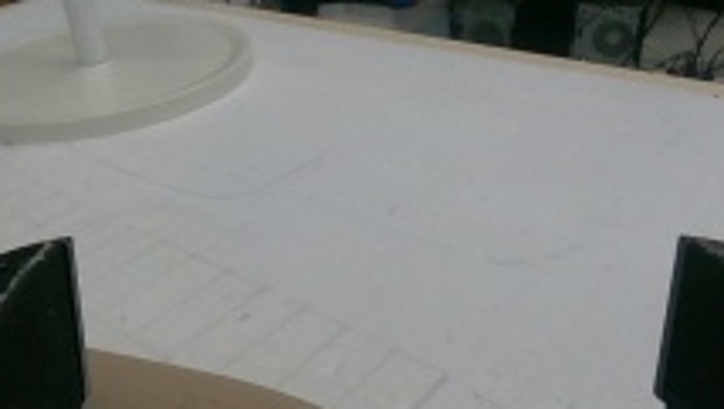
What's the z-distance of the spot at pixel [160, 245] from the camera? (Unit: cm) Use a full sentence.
The spot at pixel [160, 245] sits 29.7 cm from the camera.
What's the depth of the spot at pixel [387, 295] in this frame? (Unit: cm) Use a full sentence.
From where the picture was taken, the spot at pixel [387, 295] is about 26.1 cm away.
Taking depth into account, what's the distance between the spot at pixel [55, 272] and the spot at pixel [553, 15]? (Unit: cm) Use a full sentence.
The direct distance between the spot at pixel [55, 272] and the spot at pixel [553, 15] works out to 189.7 cm.
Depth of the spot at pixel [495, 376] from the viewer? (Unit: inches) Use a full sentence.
The camera sees the spot at pixel [495, 376] at a depth of 8.8 in.
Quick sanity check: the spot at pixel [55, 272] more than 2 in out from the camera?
yes
